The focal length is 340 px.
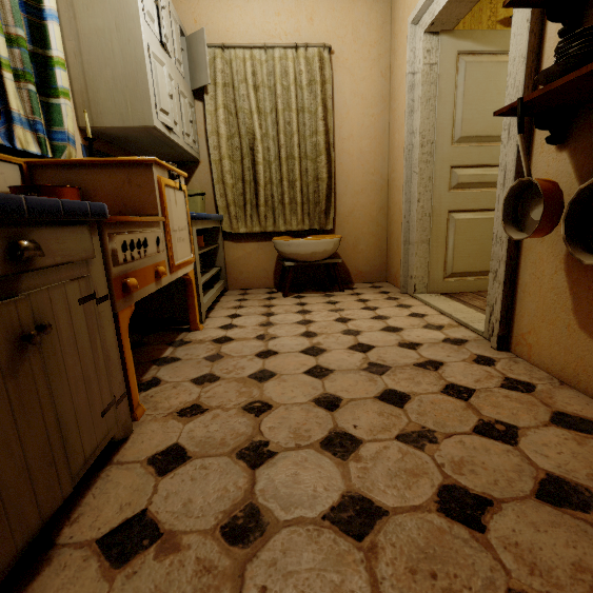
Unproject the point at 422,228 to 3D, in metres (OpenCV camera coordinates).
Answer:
(1.12, -0.61, 2.95)

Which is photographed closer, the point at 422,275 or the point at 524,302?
the point at 524,302

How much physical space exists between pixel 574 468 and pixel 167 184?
2.07 metres

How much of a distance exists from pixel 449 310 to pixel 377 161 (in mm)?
1914

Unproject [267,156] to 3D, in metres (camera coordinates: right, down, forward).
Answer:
(-0.29, -1.42, 3.44)

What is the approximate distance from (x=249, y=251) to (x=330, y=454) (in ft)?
9.56

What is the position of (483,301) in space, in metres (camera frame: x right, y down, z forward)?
(1.60, 0.04, 2.81)

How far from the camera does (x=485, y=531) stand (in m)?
0.78

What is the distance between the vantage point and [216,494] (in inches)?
37.3

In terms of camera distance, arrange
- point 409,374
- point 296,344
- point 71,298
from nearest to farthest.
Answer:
point 71,298, point 409,374, point 296,344

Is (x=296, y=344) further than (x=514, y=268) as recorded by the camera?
Yes

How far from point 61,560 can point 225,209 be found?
3.13 metres

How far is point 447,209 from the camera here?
2890 mm

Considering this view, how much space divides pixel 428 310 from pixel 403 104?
1933mm

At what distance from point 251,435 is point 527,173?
1451 mm

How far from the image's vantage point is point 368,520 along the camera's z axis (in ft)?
2.73

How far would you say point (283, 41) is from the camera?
3.31 metres

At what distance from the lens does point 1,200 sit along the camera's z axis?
2.28ft

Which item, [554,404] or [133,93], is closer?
[554,404]

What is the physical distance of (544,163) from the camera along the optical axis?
1.49m

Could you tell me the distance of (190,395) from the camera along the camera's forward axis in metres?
1.50

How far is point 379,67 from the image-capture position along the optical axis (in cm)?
340

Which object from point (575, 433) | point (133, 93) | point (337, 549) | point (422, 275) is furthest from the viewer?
point (422, 275)
